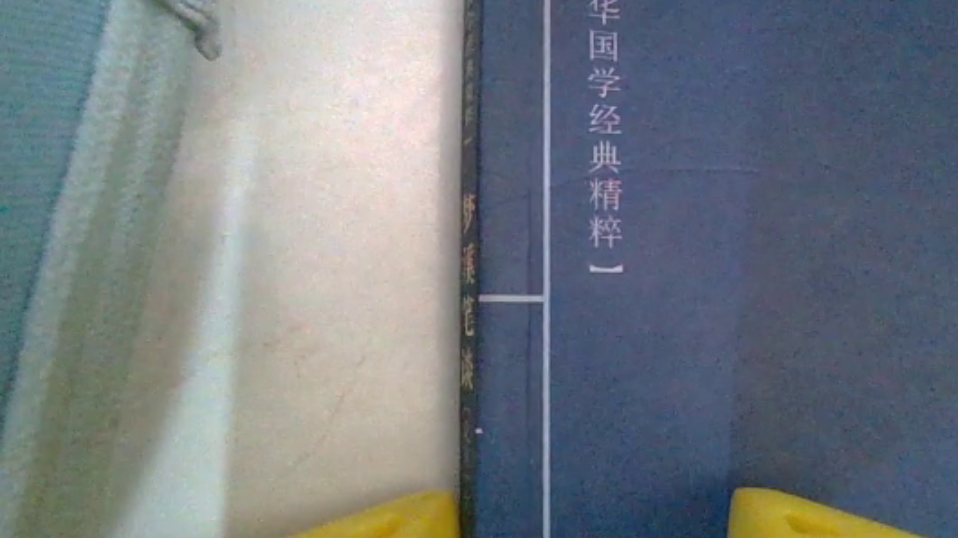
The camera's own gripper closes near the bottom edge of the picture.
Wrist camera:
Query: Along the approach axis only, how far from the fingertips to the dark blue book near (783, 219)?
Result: 1.2 inches
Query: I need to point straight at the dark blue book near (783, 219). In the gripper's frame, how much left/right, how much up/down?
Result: 1.2 inches right, 1.2 inches up
